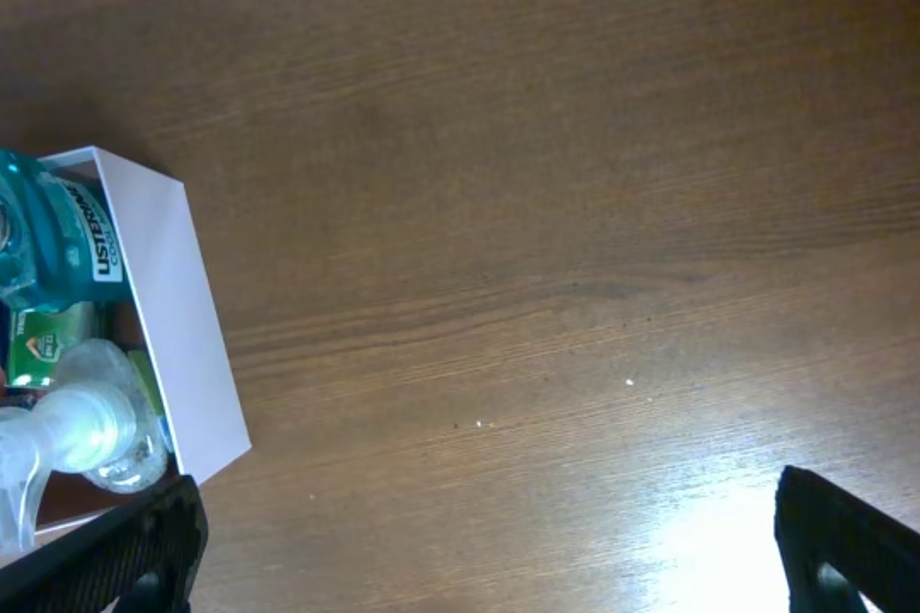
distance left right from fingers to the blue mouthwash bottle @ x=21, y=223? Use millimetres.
201 mm left
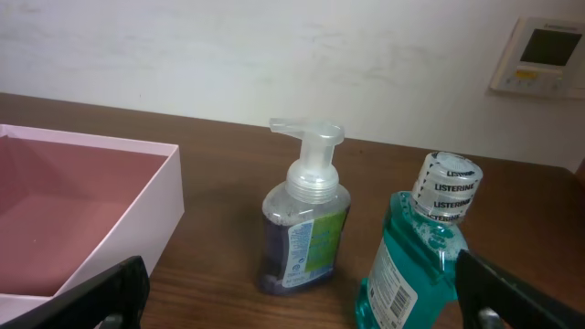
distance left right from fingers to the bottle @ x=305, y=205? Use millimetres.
12 mm right
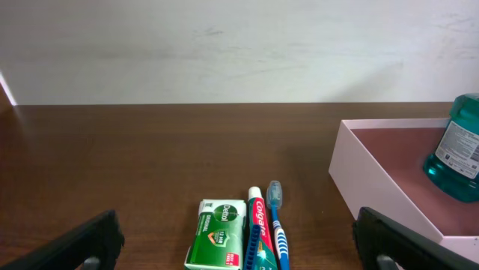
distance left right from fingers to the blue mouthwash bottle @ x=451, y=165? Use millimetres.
289 mm right
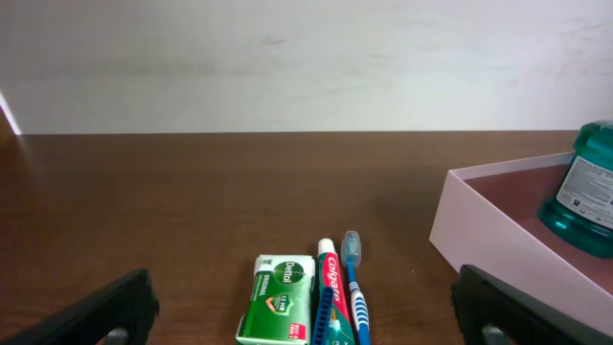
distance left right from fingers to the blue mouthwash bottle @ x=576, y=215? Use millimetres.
289 mm right
